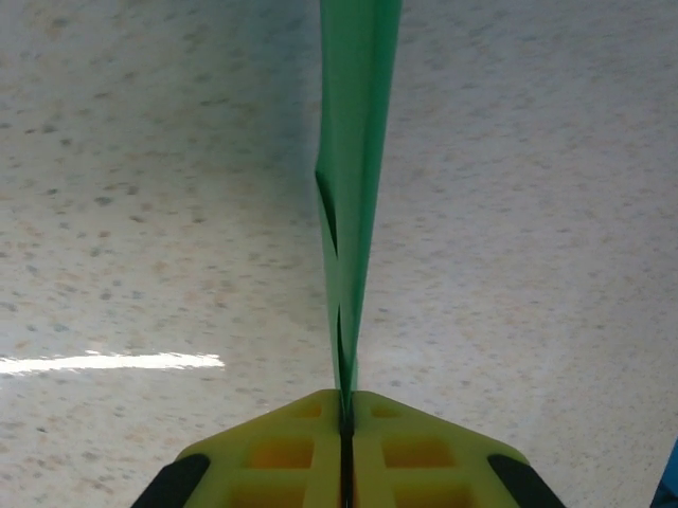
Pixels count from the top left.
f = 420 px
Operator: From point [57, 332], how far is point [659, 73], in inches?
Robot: About 13.2 inches, straight-line.
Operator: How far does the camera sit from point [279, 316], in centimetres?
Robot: About 18.2 centimetres from the camera.
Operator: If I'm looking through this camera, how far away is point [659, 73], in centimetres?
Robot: Roughly 24.5 centimetres from the viewpoint.
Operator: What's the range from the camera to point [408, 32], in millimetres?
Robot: That's 173 millimetres.
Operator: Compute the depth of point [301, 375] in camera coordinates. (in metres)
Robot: Roughly 0.195 metres from the viewpoint.
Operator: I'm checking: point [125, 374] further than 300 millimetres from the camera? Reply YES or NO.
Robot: NO
